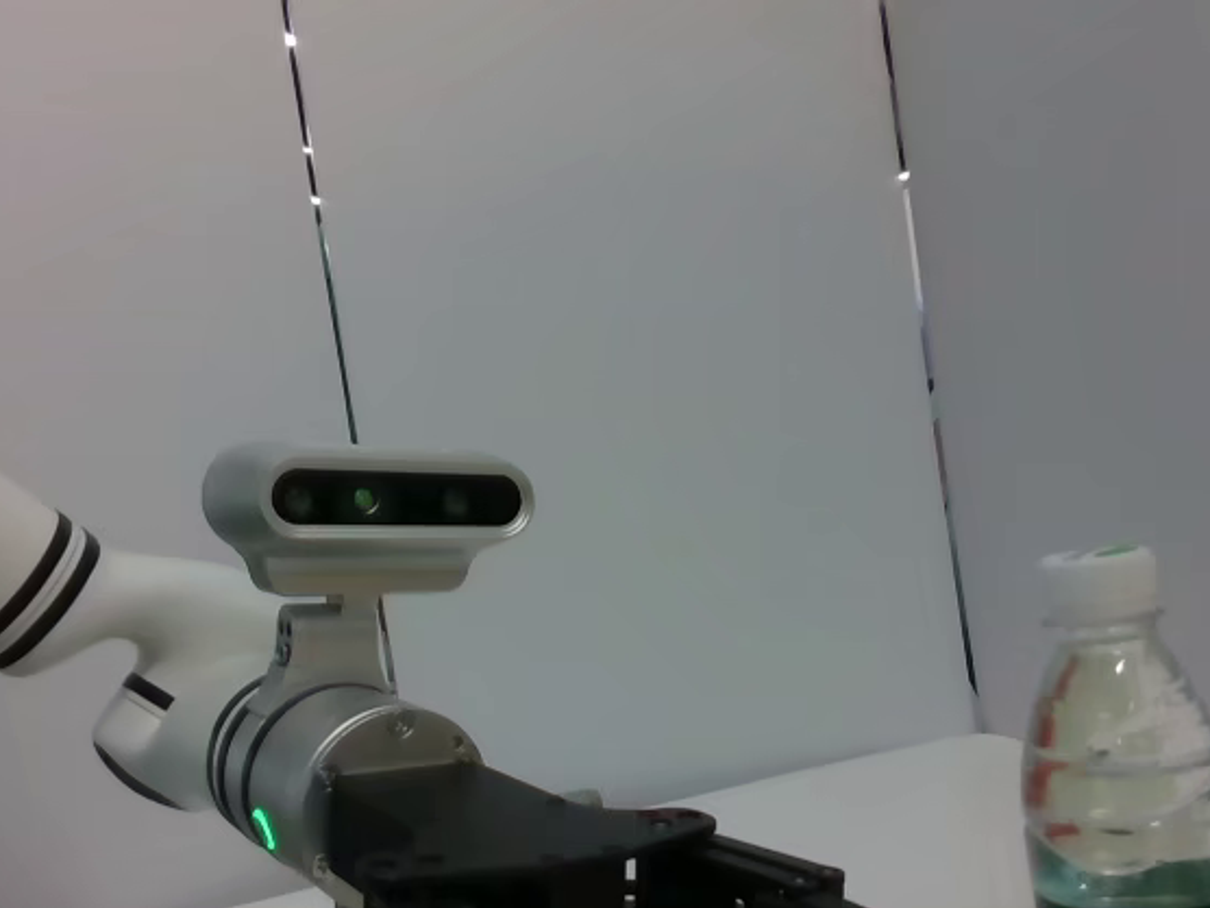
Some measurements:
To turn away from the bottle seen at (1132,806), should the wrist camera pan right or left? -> Left.
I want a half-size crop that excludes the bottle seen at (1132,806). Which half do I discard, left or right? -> Right.
